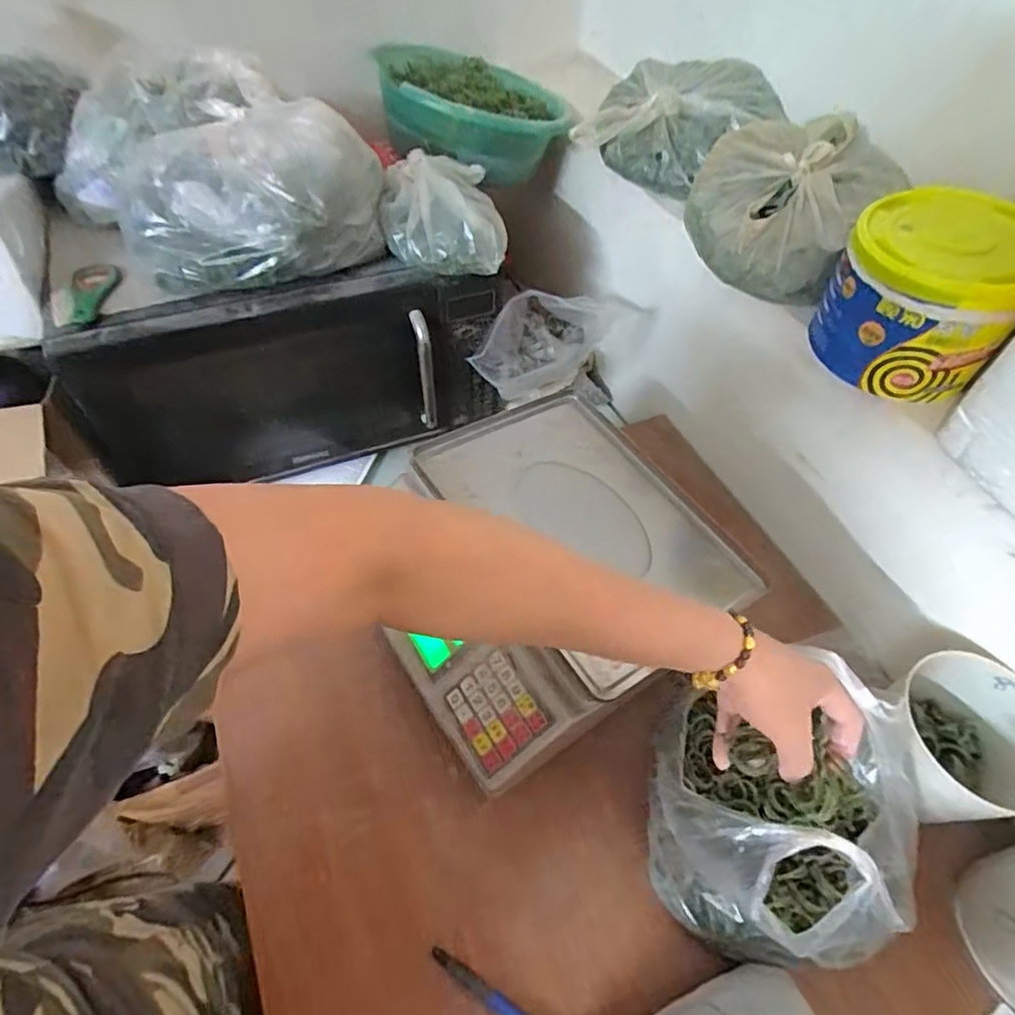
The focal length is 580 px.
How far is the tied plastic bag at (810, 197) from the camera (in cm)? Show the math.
Edge pixels: (853, 114), (719, 279)
Actual span: about 19.9 cm
Apparent span = sqrt((853 - 719)^2 + (279 - 114)^2) = 213 px
Depth = focal length * actual span / apparent span = 580 * 19.9 / 213 = 54.2 cm
